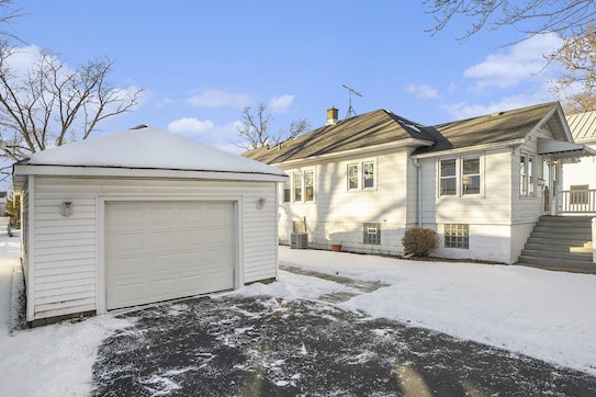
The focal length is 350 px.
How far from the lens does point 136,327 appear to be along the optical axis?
18.3ft

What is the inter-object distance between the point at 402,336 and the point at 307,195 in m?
11.8

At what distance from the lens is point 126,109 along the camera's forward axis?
30.9 metres

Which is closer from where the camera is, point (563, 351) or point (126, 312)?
point (563, 351)

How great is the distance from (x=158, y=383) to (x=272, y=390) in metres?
1.27

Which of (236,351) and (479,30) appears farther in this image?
(479,30)

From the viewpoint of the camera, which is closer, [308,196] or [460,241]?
[460,241]

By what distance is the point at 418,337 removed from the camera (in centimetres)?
516

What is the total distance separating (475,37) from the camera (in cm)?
636

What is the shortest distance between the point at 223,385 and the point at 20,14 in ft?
35.7

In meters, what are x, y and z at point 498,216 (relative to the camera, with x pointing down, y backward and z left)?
(0.58, -11.20, -6.32)

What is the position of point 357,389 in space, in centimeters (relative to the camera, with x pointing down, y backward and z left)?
(199, -361, -61)

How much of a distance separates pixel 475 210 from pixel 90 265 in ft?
36.4

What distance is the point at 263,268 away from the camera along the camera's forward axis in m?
8.34

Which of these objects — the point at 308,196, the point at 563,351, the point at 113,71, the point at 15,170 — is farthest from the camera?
the point at 113,71

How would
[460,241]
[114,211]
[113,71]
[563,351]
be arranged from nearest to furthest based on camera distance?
[563,351]
[114,211]
[460,241]
[113,71]

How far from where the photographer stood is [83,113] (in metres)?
30.3

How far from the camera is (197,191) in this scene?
7246 mm

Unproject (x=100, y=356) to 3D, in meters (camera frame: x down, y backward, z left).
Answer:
(2.05, -4.43, 2.55)

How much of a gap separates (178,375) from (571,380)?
4.33 meters

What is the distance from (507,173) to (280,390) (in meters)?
10.4

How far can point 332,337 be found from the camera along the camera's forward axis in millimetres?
5154

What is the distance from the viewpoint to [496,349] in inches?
185
